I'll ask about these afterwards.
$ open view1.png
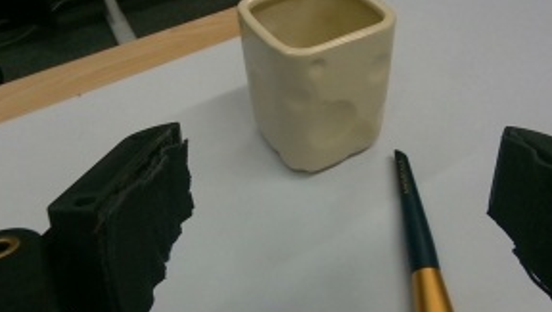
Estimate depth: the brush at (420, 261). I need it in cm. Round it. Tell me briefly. The depth of the brush at (420, 261) is 23 cm.
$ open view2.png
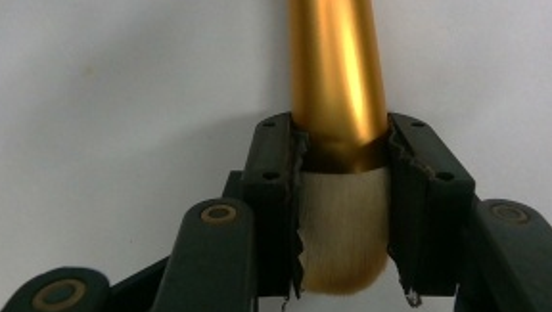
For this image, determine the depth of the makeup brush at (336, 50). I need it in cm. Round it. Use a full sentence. The range from the camera to the makeup brush at (336, 50) is 7 cm.
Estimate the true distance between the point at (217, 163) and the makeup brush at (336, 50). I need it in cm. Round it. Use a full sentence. A straight line from the point at (217, 163) to the makeup brush at (336, 50) would be 5 cm long.
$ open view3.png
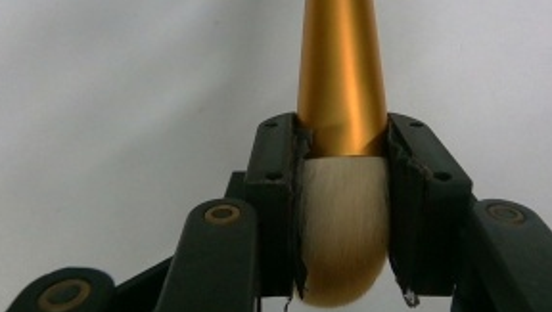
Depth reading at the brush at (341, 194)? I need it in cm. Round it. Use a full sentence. From the viewpoint of this photo, the brush at (341, 194) is 8 cm away.
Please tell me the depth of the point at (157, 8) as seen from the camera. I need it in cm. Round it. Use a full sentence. Looking through the camera, the point at (157, 8) is about 16 cm away.
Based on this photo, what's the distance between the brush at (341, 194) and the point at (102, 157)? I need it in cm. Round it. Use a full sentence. distance from the brush at (341, 194) to the point at (102, 157) is roughly 12 cm
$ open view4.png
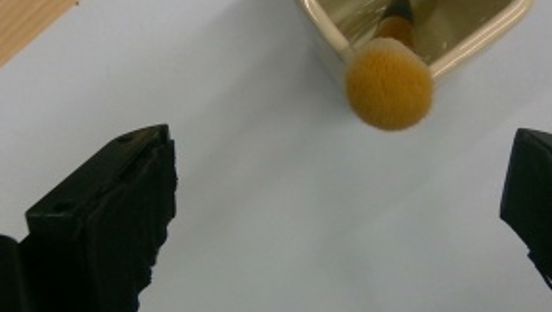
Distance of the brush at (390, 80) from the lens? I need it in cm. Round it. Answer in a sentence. The distance between the camera and the brush at (390, 80) comes out to 11 cm.
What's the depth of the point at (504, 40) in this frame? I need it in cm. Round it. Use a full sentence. The point at (504, 40) appears at a camera distance of 25 cm.
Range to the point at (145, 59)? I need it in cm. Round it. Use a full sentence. The estimated depth of the point at (145, 59) from the camera is 29 cm.
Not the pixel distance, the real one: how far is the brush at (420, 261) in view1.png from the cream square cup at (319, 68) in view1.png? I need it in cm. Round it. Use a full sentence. The Euclidean distance from the brush at (420, 261) in view1.png to the cream square cup at (319, 68) in view1.png measures 12 cm.
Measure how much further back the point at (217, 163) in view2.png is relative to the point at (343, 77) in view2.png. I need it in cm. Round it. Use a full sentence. How much farther the point at (217, 163) in view2.png is than the point at (343, 77) in view2.png from the camera: 3 cm.
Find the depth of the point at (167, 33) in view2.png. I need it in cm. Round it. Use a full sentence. The estimated depth of the point at (167, 33) in view2.png from the camera is 10 cm.
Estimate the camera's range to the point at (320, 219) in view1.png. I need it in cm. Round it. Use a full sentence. Along the camera's viewing axis, the point at (320, 219) in view1.png is 27 cm out.
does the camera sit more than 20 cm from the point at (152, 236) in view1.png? no
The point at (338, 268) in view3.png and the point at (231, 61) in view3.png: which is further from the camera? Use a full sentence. Between the point at (231, 61) in view3.png and the point at (338, 268) in view3.png, the one that lies farther from the camera is the point at (231, 61) in view3.png.
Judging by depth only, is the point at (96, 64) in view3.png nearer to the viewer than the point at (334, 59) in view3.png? no
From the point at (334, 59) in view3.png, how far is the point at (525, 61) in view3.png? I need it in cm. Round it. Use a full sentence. A string stretched from the point at (334, 59) in view3.png to the point at (525, 61) in view3.png would measure 11 cm.
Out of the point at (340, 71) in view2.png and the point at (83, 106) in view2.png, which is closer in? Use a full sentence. Of the point at (340, 71) in view2.png and the point at (83, 106) in view2.png, the shallower in depth is the point at (340, 71) in view2.png.
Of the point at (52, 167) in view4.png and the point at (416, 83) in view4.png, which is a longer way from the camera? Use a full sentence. Comparing the point at (52, 167) in view4.png with the point at (416, 83) in view4.png, the object at greater depth is the point at (52, 167) in view4.png.
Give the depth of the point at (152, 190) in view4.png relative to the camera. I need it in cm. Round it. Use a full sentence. The distance from the camera to the point at (152, 190) in view4.png is 9 cm.
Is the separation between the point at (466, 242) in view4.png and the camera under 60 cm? yes
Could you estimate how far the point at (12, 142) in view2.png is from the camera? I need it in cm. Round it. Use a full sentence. The camera depth at the point at (12, 142) in view2.png is 11 cm.
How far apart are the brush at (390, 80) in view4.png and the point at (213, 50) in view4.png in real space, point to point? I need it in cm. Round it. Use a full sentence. In the real scene, the brush at (390, 80) in view4.png and the point at (213, 50) in view4.png are separated by 19 cm, point to point.
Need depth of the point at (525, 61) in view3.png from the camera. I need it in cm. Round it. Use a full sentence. The point at (525, 61) in view3.png lies at roughly 15 cm from the camera.
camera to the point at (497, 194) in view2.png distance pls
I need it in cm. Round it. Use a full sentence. The estimated depth of the point at (497, 194) in view2.png from the camera is 11 cm.
